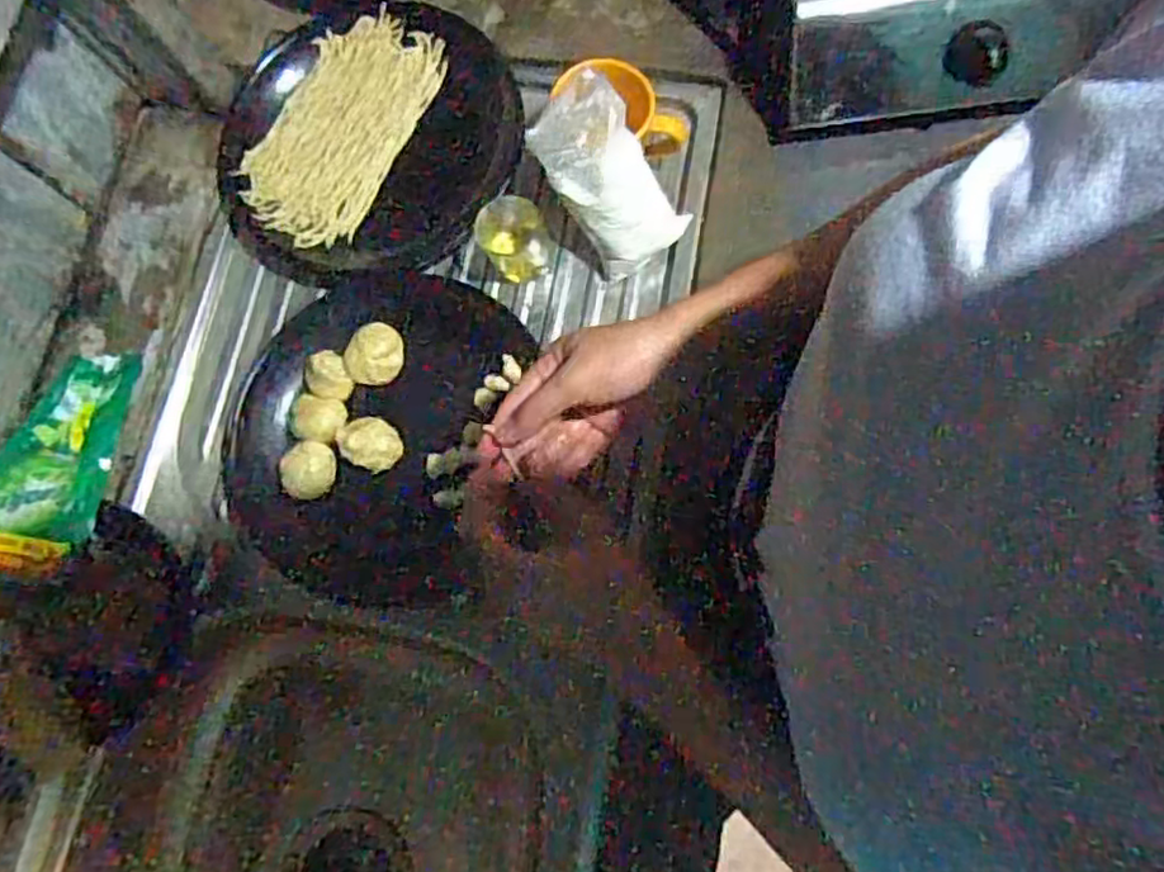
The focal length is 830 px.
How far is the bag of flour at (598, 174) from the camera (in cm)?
63.2
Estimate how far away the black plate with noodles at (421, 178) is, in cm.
71.1
